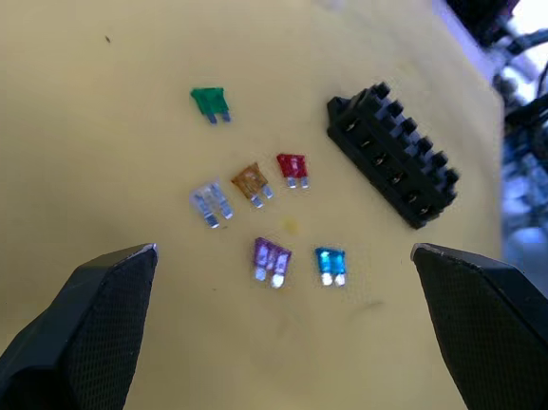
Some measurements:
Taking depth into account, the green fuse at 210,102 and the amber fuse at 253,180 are 4.5 cm apart.
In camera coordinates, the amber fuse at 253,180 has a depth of 18.9 cm.
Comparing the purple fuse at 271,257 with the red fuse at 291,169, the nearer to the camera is the purple fuse.
